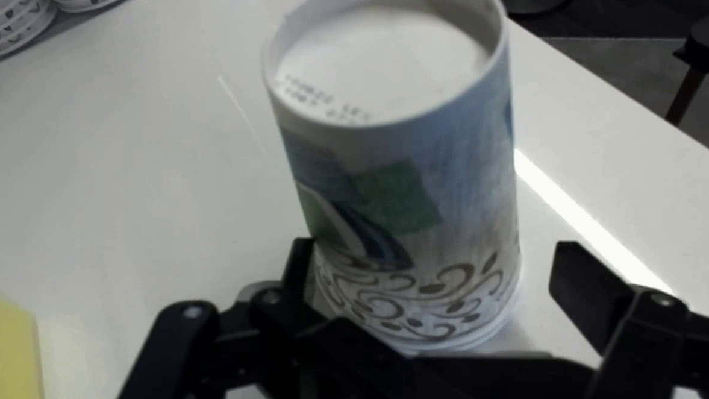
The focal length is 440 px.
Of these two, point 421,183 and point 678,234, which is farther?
point 678,234

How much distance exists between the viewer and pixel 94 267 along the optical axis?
24.8cm

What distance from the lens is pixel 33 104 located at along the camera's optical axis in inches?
14.36

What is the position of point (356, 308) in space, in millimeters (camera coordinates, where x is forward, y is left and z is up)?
(161, -1, -40)

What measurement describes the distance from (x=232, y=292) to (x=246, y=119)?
4.90 inches

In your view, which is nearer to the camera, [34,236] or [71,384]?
[71,384]

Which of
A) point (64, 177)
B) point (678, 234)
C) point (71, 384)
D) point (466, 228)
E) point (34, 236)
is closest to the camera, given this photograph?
point (466, 228)

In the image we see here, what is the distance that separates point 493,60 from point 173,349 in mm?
94

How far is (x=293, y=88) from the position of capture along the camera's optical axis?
10.7 centimetres

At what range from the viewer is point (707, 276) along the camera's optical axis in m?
0.174

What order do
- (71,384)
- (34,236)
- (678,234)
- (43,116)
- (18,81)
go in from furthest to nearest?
1. (18,81)
2. (43,116)
3. (34,236)
4. (71,384)
5. (678,234)

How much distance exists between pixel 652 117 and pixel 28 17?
1.655ft

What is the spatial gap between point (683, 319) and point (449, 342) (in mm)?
75

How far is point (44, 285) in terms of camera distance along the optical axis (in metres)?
0.248

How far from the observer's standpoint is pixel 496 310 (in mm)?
164

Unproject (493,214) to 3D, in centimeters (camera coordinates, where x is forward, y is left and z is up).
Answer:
(12.7, -4.0, -0.4)

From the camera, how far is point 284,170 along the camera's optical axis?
259mm

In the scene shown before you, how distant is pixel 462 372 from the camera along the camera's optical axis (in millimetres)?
91

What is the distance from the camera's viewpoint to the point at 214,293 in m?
0.220

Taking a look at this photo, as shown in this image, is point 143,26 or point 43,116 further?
point 143,26

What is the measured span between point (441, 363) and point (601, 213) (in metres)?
0.144

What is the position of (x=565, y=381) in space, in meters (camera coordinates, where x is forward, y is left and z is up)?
(0.089, -0.042, -0.036)

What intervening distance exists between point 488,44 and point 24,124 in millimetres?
384
